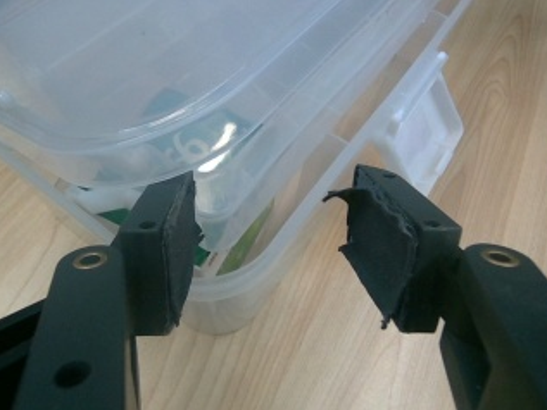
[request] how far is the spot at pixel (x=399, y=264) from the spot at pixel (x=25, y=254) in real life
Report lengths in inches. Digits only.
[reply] 9.7
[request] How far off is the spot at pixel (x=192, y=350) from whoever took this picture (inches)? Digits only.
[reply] 8.5
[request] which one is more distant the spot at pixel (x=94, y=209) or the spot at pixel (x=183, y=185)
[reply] spot at pixel (x=94, y=209)
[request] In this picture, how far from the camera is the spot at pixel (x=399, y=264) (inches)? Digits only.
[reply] 3.4
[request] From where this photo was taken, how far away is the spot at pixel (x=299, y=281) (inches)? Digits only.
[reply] 9.5
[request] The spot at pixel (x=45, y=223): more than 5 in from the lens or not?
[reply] Yes
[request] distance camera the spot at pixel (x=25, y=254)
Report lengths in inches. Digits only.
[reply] 9.3
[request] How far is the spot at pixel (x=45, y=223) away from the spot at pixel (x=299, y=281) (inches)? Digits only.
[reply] 7.1
